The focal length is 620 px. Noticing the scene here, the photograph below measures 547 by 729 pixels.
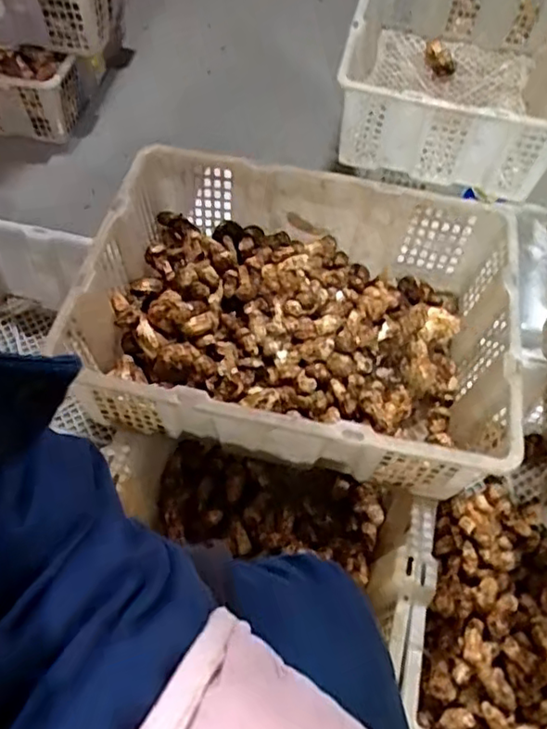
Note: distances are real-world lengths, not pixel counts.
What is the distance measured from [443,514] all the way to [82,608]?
698 mm

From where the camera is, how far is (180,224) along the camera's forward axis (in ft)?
2.774

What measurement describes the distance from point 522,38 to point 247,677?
1.271m

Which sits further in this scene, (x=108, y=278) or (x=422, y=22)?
(x=422, y=22)

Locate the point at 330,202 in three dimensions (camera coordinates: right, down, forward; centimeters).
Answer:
(7.5, -21.3, 80.6)

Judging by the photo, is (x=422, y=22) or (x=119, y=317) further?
(x=422, y=22)

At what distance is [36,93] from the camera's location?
1135 mm

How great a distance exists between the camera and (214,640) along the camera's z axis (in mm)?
282

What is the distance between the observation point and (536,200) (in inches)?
43.39

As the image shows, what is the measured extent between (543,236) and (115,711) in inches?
43.43

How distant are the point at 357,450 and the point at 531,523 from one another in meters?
0.355

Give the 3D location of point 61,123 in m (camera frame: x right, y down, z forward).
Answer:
(-0.428, -0.486, 1.213)

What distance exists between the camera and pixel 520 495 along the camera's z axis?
0.905 metres

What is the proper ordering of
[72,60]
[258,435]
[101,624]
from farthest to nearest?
1. [72,60]
2. [258,435]
3. [101,624]

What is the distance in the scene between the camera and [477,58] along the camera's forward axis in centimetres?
113.8

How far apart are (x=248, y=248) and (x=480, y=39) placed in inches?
28.36

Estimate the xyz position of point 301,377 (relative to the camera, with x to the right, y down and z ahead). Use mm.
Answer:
(33, 15, 739)

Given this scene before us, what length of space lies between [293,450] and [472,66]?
866mm

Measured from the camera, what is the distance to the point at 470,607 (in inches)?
30.33

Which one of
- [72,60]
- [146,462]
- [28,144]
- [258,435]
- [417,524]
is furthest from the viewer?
[28,144]

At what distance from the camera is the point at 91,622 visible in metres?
0.268

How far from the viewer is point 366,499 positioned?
2.799ft

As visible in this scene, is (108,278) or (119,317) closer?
(119,317)
